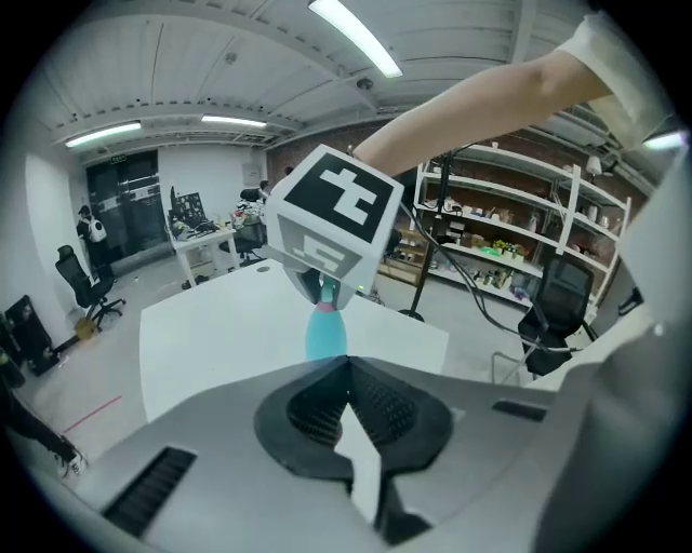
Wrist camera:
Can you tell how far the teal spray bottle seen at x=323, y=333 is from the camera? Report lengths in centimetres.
23.8 centimetres.
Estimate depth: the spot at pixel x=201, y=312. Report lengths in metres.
0.416 metres.
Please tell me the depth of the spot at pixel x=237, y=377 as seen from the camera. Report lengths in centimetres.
27.0 centimetres.
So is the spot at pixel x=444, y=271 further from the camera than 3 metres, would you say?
No.
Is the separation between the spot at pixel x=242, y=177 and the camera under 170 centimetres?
No.
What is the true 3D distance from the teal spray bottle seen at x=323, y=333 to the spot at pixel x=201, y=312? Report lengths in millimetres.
459 millimetres.
